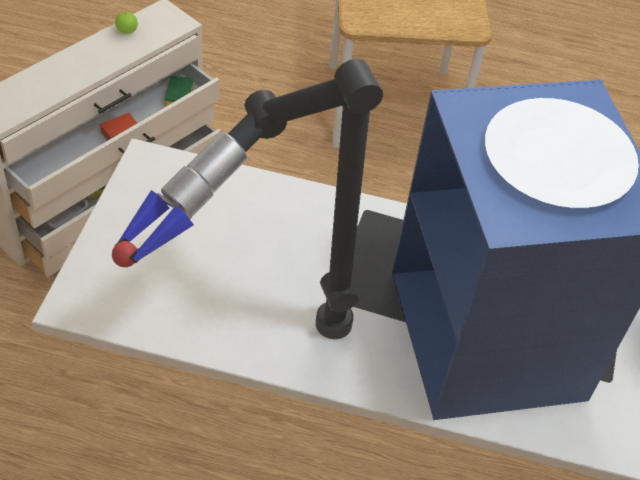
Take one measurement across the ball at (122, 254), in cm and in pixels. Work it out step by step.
True span ≈ 3.7 cm
Endpoints: (121, 266), (125, 241)
Apparent span = √((125 − 121)² + (266 − 241)²) = 25 px
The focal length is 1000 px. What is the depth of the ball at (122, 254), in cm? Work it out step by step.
Distance from the camera = focal length × true span ÷ apparent span = 1000 × 3.7 ÷ 25 = 148.0 cm
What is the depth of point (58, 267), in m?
2.736
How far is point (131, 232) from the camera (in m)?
1.527
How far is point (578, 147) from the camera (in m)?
1.531
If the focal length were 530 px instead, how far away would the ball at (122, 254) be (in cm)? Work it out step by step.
Distance from the camera = focal length × true span ÷ apparent span = 530 × 3.7 ÷ 25 = 78.4 cm
